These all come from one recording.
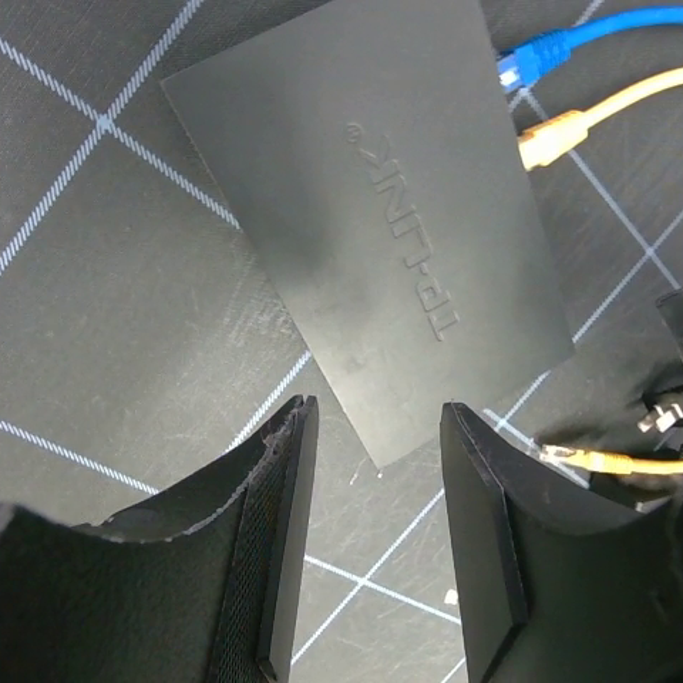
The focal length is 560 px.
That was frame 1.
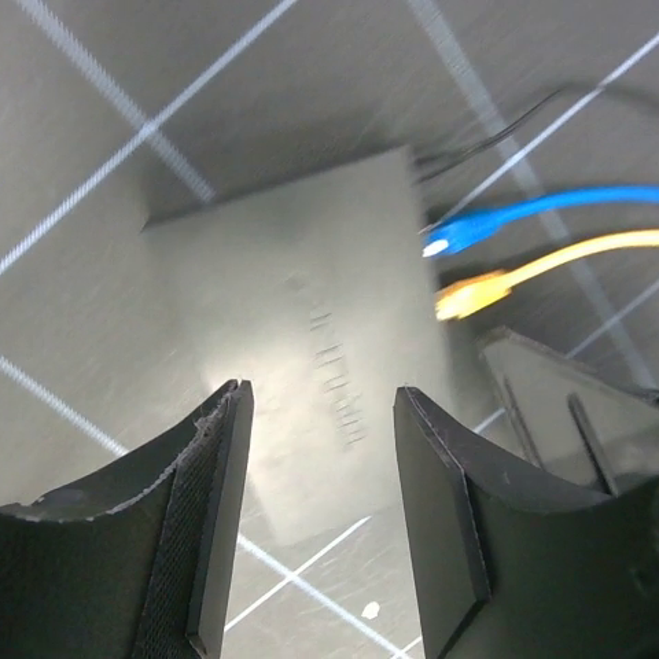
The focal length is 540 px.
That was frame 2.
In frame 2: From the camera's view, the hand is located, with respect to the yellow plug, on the left.
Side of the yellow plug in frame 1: right.
